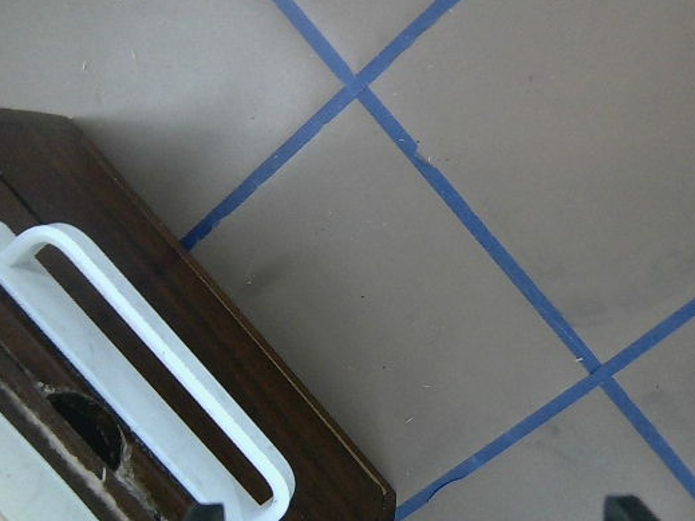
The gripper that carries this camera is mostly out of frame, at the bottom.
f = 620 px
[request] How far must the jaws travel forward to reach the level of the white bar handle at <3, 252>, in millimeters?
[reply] 107mm
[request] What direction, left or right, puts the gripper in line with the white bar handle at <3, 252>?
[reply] left
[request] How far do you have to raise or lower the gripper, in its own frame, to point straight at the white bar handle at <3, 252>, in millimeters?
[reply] up 62mm
